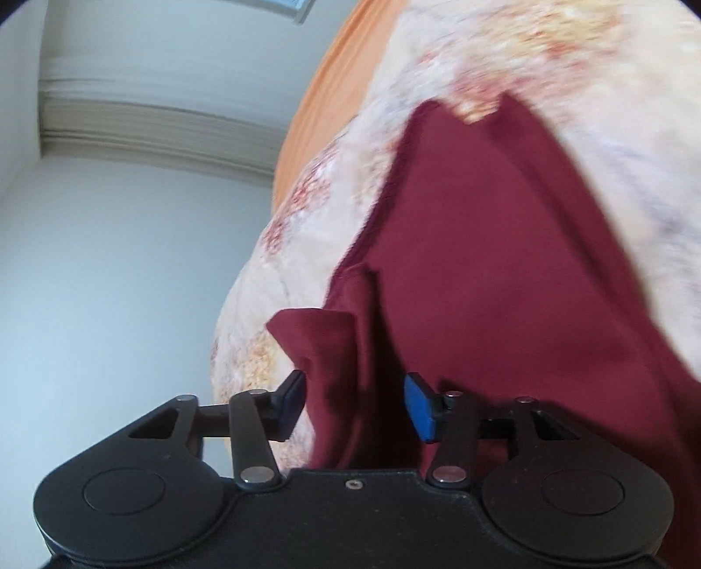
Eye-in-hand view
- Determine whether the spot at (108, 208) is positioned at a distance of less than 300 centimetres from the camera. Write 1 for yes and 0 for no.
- 1
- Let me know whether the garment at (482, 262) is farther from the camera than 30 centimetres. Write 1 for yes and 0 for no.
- 0
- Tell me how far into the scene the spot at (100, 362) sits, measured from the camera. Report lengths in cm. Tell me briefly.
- Estimated at 124.0 centimetres.
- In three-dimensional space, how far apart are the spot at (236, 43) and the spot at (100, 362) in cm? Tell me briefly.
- Approximately 208.0 centimetres.
